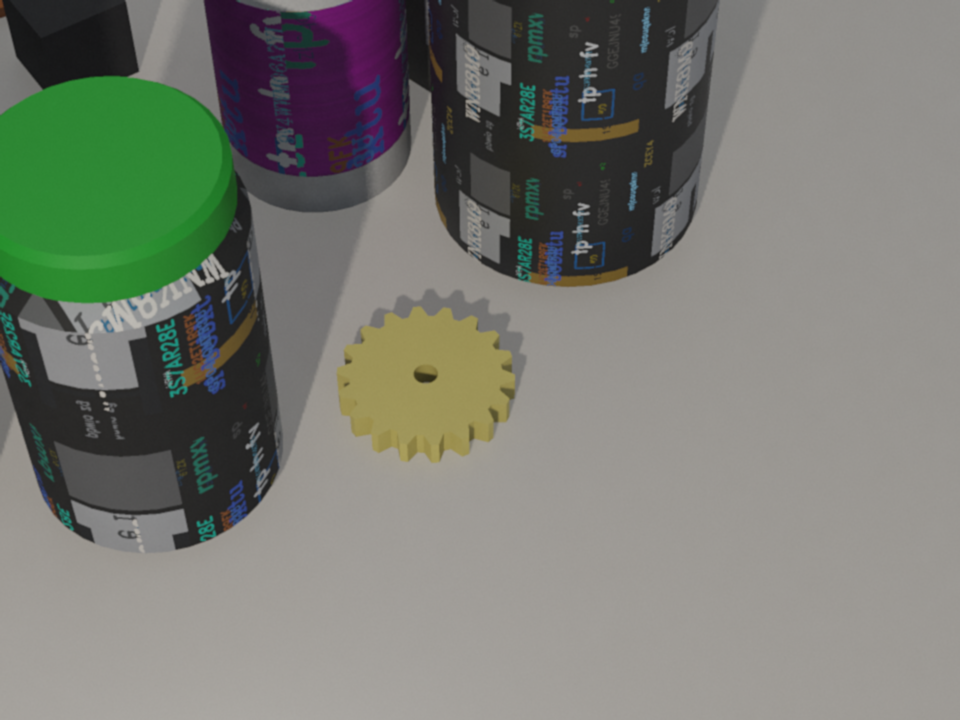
Q1. open gripper how much for the gear?
A1. approximately 4.8 cm

Q2. Can you tell me which is farther away, the gear or the jar at (134, 315)?
A2. the gear

